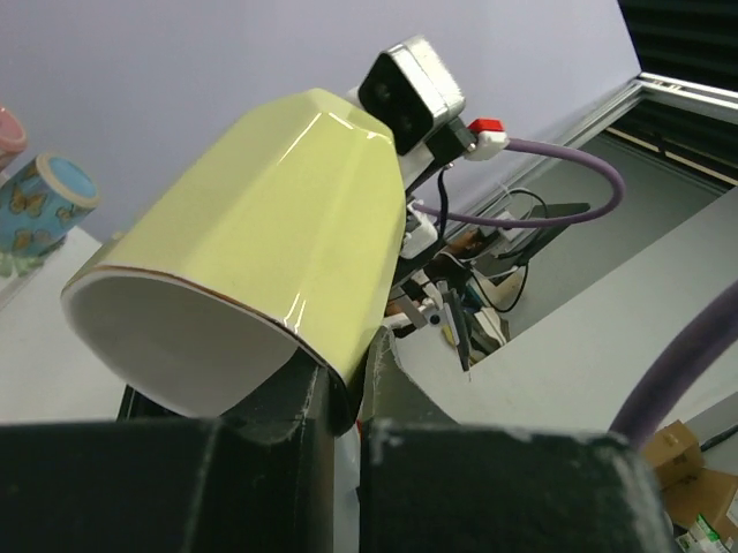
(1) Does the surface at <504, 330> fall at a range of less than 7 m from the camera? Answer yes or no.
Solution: yes
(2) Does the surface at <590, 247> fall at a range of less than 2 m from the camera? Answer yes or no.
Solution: no
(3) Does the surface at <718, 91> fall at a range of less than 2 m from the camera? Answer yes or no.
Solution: yes
